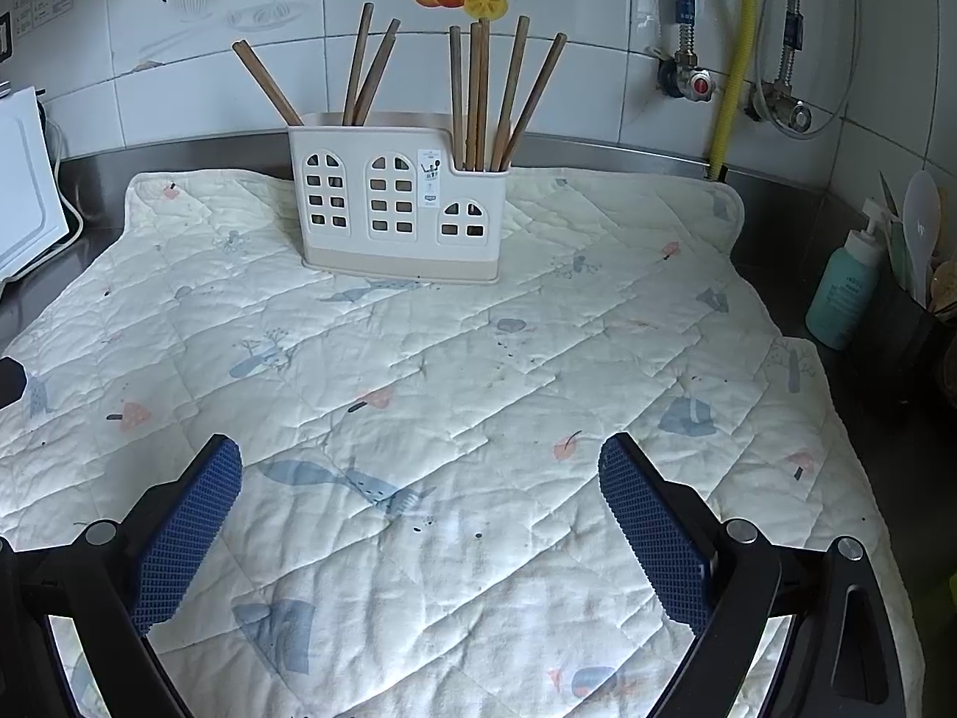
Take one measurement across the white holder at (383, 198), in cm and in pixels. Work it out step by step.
True span ~ 15.6 cm
Edge pixels: (392, 277), (400, 113)
Span in the image = sqrt((400 - 392)**2 + (277 - 113)**2) = 164 px
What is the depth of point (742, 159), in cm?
41.4
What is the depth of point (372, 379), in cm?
31.0
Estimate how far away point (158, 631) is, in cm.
15.4
